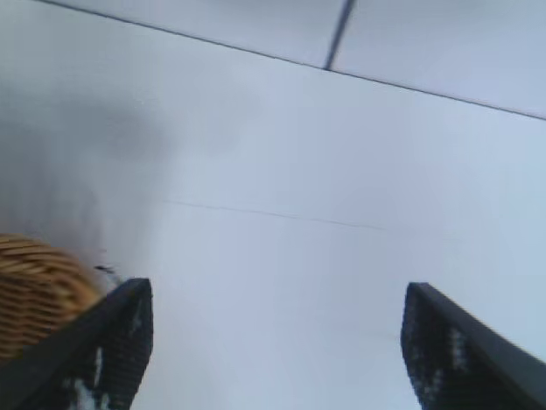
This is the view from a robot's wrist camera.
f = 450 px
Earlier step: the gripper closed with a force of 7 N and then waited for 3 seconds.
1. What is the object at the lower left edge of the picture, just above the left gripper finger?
A brown wicker basket
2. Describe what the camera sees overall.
Most of the view is a plain, pale surface crossed by a few thin lines or seams. Two dark gripper fingers reach in from the bottom corners, and something brown and woven is partly visible at the left edge.
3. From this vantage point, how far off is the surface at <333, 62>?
32.9 cm
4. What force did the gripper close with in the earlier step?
7 N
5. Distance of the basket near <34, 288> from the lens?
30.5 cm
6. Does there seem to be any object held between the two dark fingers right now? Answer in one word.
No
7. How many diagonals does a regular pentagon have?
A regular pentagon has five diagonals.
